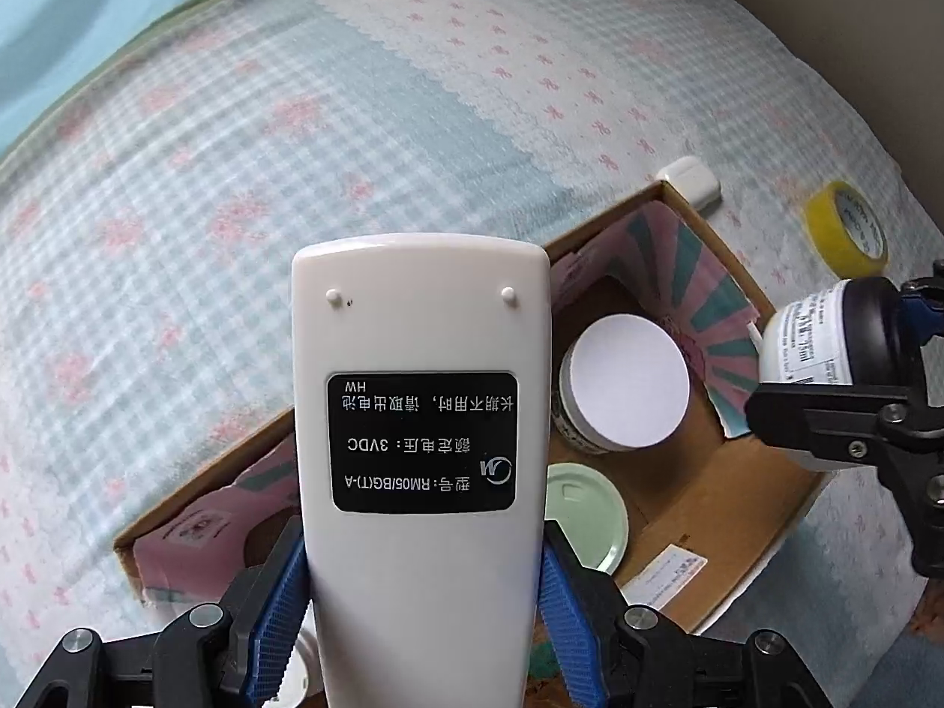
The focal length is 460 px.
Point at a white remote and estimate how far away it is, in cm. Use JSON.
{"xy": [422, 508], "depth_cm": 9.8}
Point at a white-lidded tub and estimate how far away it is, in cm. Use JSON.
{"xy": [624, 385], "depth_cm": 21.3}
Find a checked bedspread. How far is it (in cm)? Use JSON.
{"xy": [126, 253], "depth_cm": 28.6}
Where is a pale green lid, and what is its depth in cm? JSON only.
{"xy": [583, 512], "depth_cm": 22.0}
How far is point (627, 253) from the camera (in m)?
0.243
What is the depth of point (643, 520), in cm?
25.3
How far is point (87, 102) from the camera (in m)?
0.307
